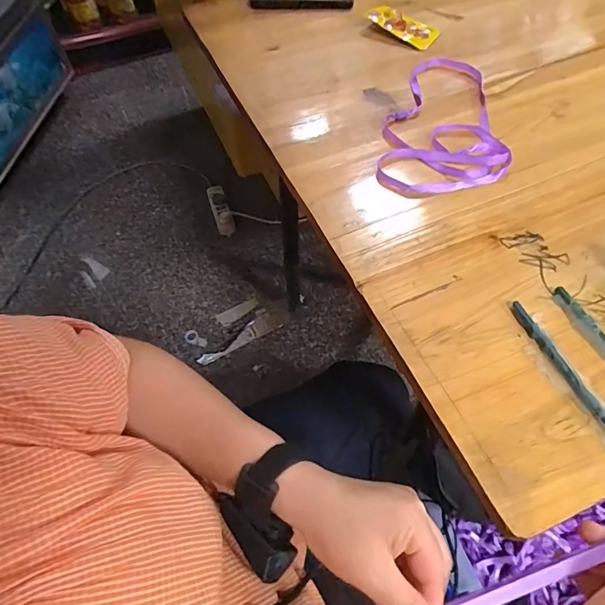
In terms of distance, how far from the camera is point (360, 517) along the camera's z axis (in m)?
0.305

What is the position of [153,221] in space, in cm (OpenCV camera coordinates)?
(-51.8, -28.3, 157.5)

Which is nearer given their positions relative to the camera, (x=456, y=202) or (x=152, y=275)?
(x=456, y=202)

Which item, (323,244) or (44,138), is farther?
(44,138)

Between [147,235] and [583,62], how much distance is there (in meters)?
1.252

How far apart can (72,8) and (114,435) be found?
8.543 ft

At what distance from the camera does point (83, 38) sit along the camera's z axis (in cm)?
223.5

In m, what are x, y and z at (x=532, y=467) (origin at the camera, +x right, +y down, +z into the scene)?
(0.171, 0.123, 0.336)

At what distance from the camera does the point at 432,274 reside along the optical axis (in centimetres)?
43.3

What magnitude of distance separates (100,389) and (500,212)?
0.416 metres

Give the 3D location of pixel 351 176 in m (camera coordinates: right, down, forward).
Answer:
(0.054, -0.141, 0.505)

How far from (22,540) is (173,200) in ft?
4.971

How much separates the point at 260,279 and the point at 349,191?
0.893 metres

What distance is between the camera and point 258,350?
1233 mm

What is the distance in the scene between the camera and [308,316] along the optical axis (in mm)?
1282

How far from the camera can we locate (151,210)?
1608 millimetres

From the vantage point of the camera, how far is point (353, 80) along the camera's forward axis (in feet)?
2.008

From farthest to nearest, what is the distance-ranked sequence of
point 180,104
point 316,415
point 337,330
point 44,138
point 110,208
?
point 180,104 > point 44,138 > point 110,208 > point 337,330 > point 316,415

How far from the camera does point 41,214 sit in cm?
160.3

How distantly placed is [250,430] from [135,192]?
1.483m

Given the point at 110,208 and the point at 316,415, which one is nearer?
the point at 316,415

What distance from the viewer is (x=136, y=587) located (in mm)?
251

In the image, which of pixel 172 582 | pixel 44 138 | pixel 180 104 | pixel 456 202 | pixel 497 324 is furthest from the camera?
pixel 180 104
